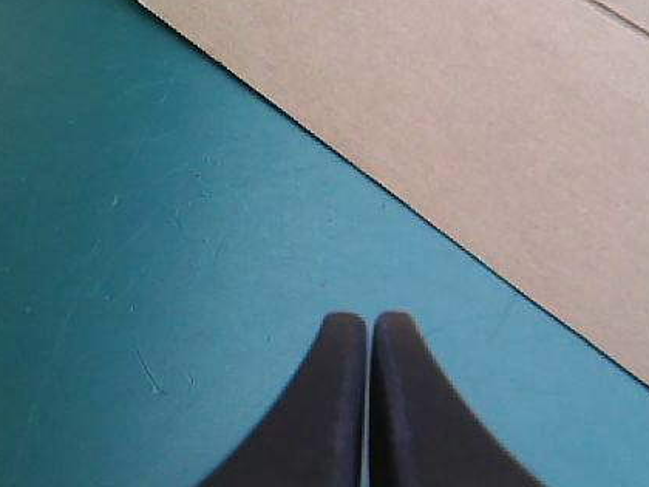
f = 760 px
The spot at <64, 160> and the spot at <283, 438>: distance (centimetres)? 21.0cm.
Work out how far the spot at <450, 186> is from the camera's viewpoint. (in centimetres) 26.4cm.
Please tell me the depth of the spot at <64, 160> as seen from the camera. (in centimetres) 27.0cm.
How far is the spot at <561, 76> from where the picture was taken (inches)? 10.3in.
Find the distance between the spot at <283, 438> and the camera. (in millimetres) 85mm.
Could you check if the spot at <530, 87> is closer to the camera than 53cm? Yes.
